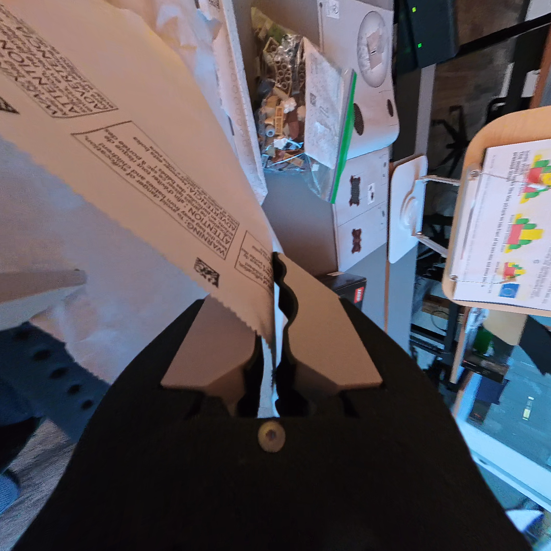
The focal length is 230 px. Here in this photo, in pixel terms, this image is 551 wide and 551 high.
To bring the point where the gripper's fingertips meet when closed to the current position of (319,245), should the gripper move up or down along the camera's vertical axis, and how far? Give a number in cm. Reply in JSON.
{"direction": "up", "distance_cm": 3.7}

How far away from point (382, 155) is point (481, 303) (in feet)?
1.170

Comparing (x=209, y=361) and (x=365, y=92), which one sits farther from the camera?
(x=365, y=92)

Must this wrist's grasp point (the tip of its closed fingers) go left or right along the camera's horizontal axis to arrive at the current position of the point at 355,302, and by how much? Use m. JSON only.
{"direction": "right", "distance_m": 0.138}

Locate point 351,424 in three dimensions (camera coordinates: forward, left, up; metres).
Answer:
(0.052, -0.017, -0.034)

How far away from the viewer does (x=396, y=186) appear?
0.497m

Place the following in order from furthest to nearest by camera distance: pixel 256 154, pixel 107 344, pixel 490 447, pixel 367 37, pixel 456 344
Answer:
pixel 490 447
pixel 456 344
pixel 367 37
pixel 256 154
pixel 107 344

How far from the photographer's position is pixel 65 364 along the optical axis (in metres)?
0.192

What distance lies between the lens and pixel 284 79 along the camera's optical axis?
0.759 feet

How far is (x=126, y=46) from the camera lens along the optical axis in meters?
0.120

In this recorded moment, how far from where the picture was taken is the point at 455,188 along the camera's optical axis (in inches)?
111.45

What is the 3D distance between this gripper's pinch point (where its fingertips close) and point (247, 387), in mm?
94

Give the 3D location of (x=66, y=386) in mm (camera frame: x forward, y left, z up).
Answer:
(196, 177, -95)

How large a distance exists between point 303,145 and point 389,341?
241 millimetres

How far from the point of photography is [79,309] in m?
0.188

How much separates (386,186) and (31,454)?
1.379 metres

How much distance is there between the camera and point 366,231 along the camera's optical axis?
471mm

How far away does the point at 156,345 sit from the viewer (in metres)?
0.076

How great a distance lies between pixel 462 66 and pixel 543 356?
2494 millimetres

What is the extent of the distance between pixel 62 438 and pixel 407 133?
56.54 inches

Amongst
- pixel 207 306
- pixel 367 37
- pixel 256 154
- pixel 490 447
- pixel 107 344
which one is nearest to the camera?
pixel 207 306

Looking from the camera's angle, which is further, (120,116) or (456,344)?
(456,344)

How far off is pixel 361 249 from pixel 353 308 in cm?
41.8

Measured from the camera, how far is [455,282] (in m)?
0.466

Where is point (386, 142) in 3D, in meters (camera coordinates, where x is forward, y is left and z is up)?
(0.415, -0.200, 0.239)

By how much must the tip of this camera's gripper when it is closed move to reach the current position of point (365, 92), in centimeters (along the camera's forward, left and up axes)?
(21.0, -14.3, 27.4)

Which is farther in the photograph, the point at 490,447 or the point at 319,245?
the point at 490,447
